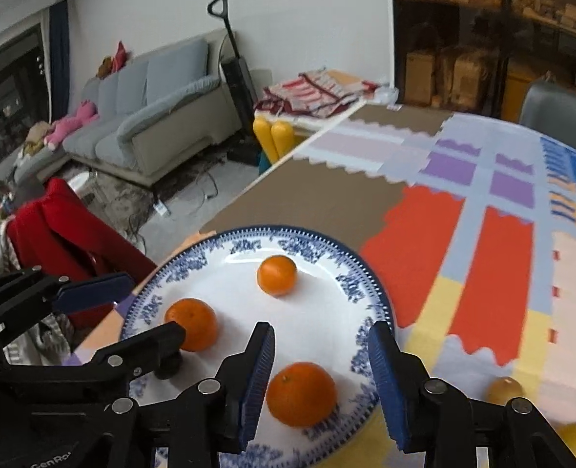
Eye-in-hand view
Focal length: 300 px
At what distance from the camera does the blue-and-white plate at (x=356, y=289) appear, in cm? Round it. 22 cm
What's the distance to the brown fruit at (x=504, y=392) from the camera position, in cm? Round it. 13 cm
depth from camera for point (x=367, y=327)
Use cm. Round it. 20 cm
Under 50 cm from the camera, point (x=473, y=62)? no
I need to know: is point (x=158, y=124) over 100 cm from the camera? yes
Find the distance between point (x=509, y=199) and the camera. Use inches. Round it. 11 in
